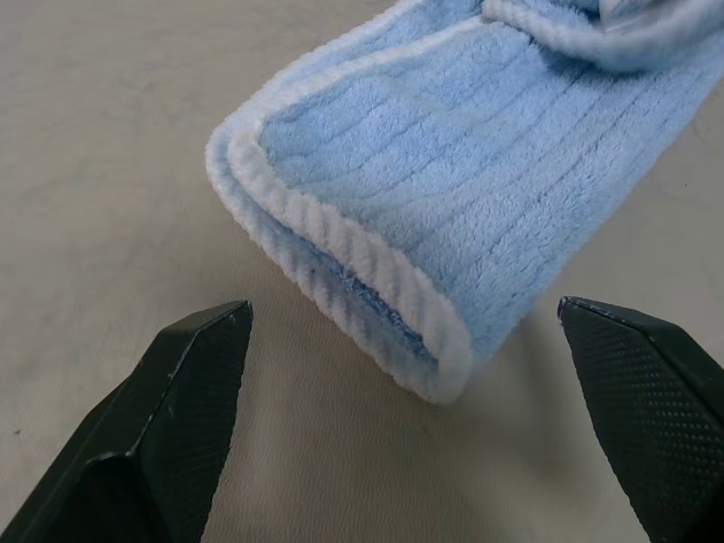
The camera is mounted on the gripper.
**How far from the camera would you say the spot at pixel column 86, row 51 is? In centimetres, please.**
16.3cm

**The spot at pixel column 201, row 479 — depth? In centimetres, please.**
7.2cm

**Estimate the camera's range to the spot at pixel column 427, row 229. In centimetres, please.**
10.8cm

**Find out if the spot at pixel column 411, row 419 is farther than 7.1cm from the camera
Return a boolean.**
true

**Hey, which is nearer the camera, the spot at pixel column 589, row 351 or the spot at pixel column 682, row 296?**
the spot at pixel column 589, row 351

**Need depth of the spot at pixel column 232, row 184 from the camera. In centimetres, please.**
11.8cm

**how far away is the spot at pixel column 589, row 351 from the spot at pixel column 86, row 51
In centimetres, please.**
19.0cm

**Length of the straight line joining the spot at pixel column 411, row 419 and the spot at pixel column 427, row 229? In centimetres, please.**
4.7cm

